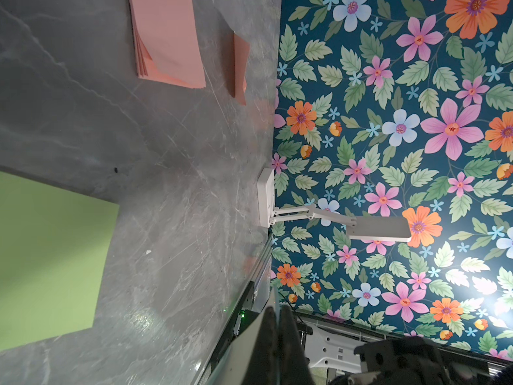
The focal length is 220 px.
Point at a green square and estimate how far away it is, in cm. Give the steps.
Location: (45, 227)
Opposite edges: (48, 185), (48, 337)
Size in the image = 337 − 185 = 152 px
Physical size ≈ 8.5 cm
Distance from the camera = focal length × physical size / size in the image = 220 × 8.5 / 152 = 12.3 cm
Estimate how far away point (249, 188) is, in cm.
46.1
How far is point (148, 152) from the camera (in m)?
0.187
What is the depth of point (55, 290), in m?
0.128
